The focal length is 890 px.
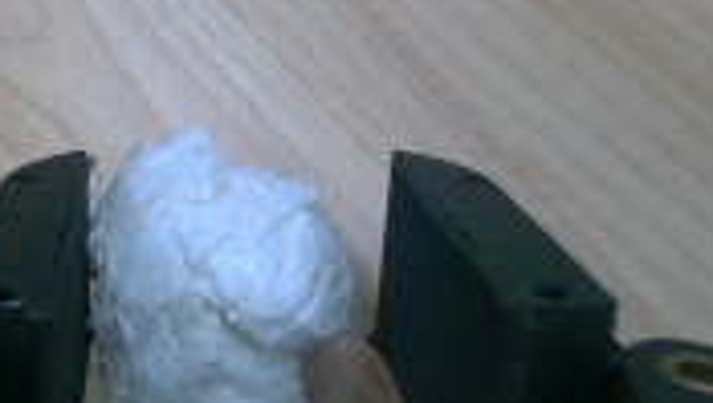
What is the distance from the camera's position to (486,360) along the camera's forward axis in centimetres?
7.9

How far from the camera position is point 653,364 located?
7.5cm

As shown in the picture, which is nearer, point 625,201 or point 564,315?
point 564,315

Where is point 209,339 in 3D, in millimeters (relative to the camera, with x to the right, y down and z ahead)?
(-14, 13, 84)

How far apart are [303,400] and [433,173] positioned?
0.089ft

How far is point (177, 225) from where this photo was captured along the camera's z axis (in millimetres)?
85

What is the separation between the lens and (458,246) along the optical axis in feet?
0.27

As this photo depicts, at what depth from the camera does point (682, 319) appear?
0.432 ft

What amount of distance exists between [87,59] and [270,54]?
29 mm

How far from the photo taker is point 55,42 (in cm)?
13.4

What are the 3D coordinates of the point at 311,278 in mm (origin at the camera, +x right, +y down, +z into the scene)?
(-5, 7, 86)

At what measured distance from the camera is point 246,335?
8.4 centimetres

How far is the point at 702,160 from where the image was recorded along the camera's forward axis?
140mm

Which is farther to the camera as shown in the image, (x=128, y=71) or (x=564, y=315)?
(x=128, y=71)

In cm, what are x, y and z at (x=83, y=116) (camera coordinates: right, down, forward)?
(-4.2, -1.3, 13.1)

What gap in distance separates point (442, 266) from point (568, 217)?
0.05 meters

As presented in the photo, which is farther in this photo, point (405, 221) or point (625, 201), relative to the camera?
point (625, 201)

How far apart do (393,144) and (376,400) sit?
0.121 ft

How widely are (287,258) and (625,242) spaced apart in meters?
0.07

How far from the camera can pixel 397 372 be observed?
107 mm

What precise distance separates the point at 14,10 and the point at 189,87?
0.106 ft
